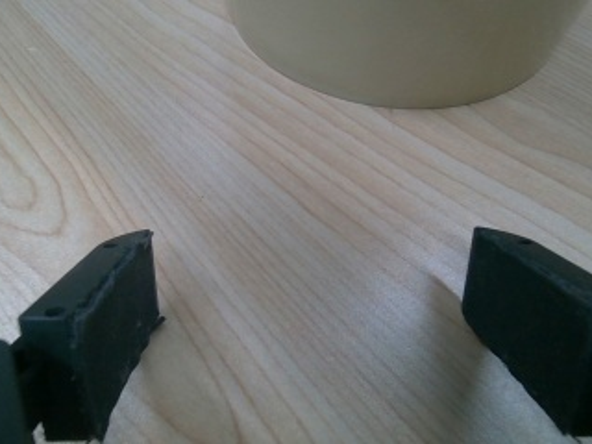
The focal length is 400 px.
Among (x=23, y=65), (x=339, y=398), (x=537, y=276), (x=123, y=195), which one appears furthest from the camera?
(x=23, y=65)

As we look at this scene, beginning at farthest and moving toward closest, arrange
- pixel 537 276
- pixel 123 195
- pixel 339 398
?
pixel 123 195 > pixel 339 398 > pixel 537 276

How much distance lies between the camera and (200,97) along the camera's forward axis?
0.447 feet

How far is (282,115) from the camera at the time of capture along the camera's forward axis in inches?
5.26

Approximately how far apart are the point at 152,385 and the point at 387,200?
0.080m

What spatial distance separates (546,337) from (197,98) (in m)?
0.118

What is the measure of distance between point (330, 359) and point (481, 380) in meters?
0.036

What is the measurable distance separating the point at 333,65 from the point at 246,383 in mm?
97

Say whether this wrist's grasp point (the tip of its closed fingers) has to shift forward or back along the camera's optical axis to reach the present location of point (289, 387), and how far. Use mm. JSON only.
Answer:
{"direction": "back", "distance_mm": 20}

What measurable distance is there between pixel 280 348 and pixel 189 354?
2.2 cm

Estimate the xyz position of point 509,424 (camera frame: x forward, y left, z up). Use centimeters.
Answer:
(9.2, -4.8, -4.5)

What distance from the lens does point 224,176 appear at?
0.396 ft

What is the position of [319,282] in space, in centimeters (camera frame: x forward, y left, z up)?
(10.6, -0.6, -1.6)

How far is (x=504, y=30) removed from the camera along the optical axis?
11.5 centimetres

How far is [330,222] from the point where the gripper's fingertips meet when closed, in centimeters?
1.1

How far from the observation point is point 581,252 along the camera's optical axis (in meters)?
0.114

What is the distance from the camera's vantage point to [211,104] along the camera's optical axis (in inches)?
5.31

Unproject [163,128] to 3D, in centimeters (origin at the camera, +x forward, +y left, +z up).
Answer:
(12.9, 4.3, 3.1)

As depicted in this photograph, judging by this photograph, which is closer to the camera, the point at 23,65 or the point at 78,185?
the point at 78,185

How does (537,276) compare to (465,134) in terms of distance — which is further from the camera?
(465,134)

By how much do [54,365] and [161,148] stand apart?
0.272ft

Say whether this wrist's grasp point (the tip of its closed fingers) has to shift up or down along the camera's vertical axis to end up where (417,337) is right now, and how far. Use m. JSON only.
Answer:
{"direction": "down", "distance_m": 0.020}

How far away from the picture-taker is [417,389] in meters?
0.094

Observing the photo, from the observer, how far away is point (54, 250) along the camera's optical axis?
0.106m

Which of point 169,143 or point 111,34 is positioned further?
point 111,34

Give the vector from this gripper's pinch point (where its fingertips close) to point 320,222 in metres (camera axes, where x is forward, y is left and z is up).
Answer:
(0.002, -0.004, 0.008)

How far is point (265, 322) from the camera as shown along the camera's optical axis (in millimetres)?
100
